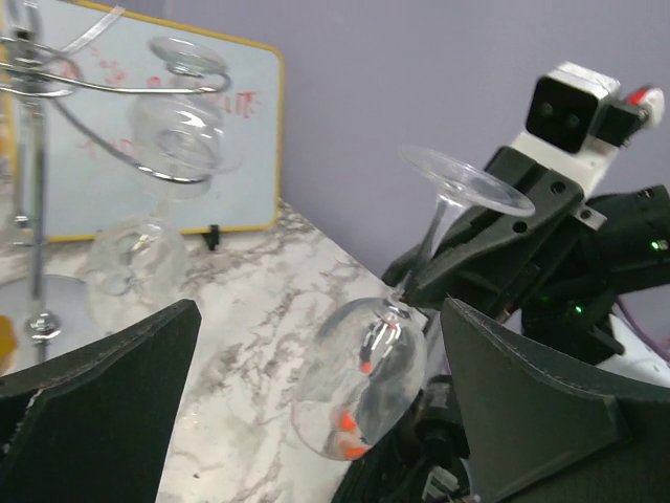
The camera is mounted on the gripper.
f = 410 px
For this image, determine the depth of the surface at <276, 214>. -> about 690 mm
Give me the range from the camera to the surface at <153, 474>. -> about 112 mm
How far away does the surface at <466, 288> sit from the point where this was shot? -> about 239 mm
